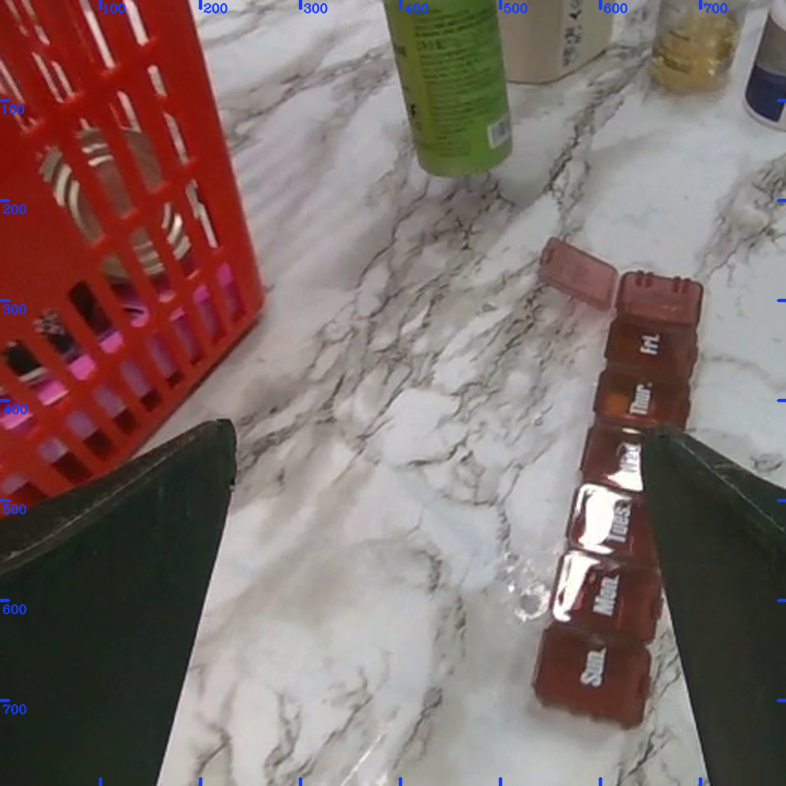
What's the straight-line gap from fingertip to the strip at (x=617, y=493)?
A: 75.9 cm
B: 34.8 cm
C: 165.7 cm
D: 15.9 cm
D: 15.9 cm

